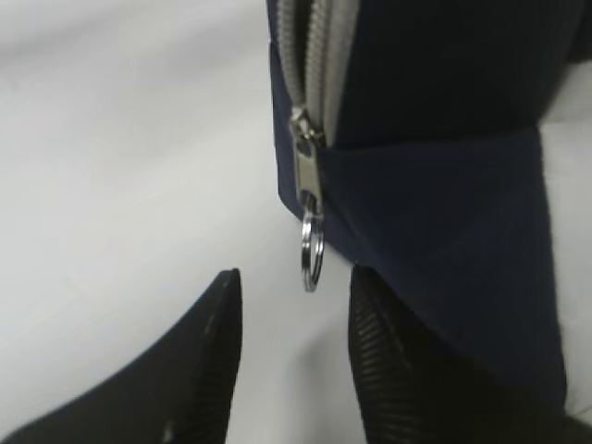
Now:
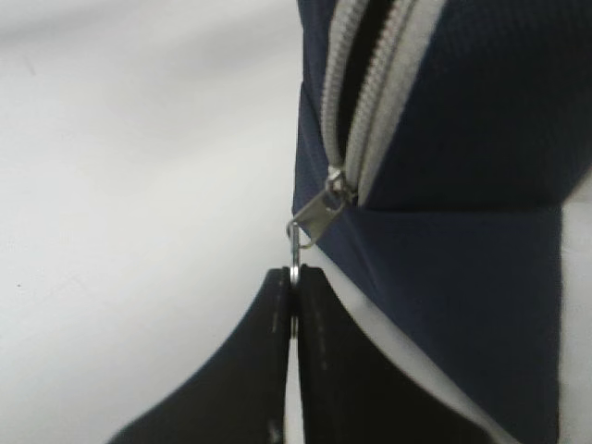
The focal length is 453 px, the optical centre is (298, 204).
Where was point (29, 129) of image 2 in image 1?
[13, 145]
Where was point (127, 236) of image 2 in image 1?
[115, 238]
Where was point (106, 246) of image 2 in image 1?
[94, 249]
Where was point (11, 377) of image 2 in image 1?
[2, 386]
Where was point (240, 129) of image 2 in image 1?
[223, 125]
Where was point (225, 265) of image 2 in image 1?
[215, 257]
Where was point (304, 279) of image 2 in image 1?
on the gripper
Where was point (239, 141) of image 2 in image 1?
[223, 137]
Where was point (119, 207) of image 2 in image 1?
[106, 211]
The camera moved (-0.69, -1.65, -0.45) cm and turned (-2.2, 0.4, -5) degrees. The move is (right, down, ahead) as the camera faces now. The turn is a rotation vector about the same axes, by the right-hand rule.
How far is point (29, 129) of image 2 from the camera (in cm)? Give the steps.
Match in image 1: (13, 145)
Lens distortion: small
Without the rotation = (13, 145) rotated by (2.2, -0.4, 5) degrees = (14, 102)
Shift in y = 102 − 129 = -27 px
Pixels from centre = 102 − 204 = -102 px
Depth = (focal length × move down − pixels from centre × move ahead) / shift = (453 × (-1.65) − (-102) × (-0.45)) / (-27) = (-747.45 − 45.9) / (-27) = -793.35 / (-27) = 29.4 cm
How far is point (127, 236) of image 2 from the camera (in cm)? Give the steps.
Match in image 1: (115, 238)
Lens distortion: small
Without the rotation = (115, 238) rotated by (2.2, -0.4, 5) degrees = (110, 204)
Shift in y = 204 − 236 = -32 px
Pixels from centre = 204 − 204 = 0 px
Depth = (focal length × move down − pixels from centre × move ahead) / shift = (453 × (-1.65) − 0 × (-0.45)) / (-32) = (-747.45 − 0) / (-32) = -747.45 / (-32) = 23.4 cm
